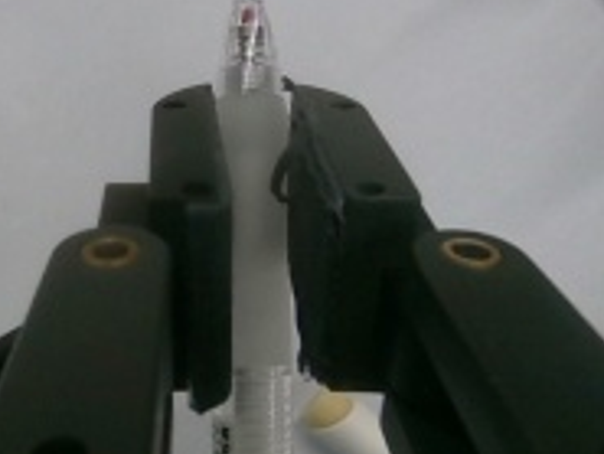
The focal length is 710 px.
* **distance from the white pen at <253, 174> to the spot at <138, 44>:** 12 centimetres
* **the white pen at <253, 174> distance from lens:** 10 centimetres
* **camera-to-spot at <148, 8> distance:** 20 centimetres
